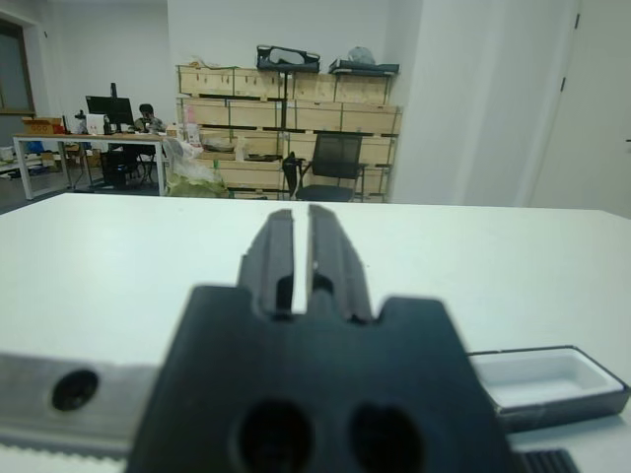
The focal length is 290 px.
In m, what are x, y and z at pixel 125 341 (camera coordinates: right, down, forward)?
(-0.140, 0.084, 0.236)

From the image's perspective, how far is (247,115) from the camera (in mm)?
2569

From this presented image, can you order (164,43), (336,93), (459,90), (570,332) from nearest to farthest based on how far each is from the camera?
(570,332), (459,90), (336,93), (164,43)

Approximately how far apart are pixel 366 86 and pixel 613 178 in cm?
181.2

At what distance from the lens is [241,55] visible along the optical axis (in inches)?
111.47

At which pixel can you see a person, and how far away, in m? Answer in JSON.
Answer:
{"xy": [148, 113], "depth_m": 3.449}

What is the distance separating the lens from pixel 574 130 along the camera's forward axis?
77.83 inches

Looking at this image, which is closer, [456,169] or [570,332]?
[570,332]

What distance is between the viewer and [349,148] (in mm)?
2308

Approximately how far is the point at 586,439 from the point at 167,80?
168.95 inches

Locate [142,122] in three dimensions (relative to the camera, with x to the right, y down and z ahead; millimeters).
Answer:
(-1692, -1254, 3158)

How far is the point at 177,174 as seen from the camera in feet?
7.30

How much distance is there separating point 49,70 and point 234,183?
3211 millimetres

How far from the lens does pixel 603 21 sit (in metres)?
1.73

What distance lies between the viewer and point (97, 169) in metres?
3.39

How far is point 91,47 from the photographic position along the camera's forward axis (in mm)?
3440

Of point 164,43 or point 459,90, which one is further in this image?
point 164,43

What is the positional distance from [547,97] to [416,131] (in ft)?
3.22
